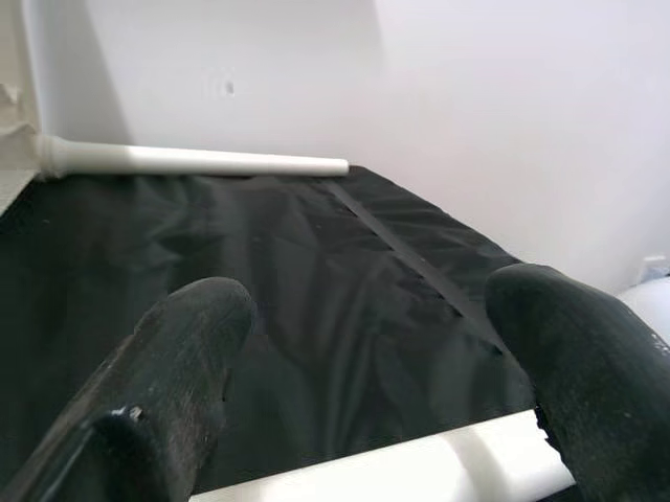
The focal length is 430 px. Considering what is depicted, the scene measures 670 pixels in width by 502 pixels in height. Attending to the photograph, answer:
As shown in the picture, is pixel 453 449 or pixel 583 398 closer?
pixel 583 398

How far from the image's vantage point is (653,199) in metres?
0.898

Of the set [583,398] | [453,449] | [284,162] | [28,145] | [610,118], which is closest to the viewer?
[583,398]

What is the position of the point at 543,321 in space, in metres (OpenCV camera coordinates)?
(0.040, 0.015, 0.079)

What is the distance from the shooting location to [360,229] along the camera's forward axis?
440mm

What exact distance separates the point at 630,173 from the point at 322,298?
0.840 metres

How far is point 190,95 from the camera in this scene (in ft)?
1.881

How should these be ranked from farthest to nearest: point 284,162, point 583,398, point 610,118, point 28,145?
point 610,118 → point 284,162 → point 28,145 → point 583,398

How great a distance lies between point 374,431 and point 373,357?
6.1 centimetres

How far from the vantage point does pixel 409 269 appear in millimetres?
378

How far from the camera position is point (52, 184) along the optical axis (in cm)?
44.0

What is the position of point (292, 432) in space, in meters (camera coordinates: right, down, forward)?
(-0.019, 0.086, 0.192)

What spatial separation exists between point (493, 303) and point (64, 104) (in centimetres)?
60.4

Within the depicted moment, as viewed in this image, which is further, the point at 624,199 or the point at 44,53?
the point at 624,199

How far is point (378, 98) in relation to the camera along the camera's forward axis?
2.136 ft

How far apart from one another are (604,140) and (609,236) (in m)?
0.212

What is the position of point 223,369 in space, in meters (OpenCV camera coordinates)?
(-0.021, 0.024, 0.080)

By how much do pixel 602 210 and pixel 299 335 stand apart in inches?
33.22

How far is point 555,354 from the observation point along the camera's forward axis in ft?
0.248

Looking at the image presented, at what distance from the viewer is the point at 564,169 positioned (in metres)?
0.817

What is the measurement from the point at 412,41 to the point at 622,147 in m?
0.511

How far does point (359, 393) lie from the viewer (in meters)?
0.223
